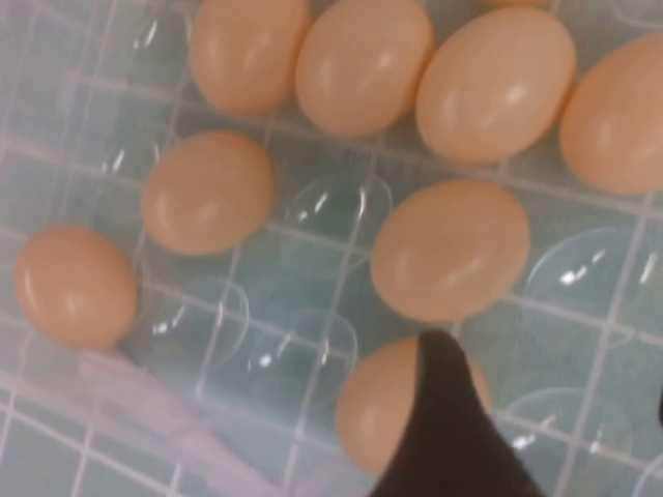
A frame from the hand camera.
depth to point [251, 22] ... 23cm
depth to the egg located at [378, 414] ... 20cm
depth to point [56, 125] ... 30cm
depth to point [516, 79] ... 19cm
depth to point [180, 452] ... 27cm
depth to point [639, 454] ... 21cm
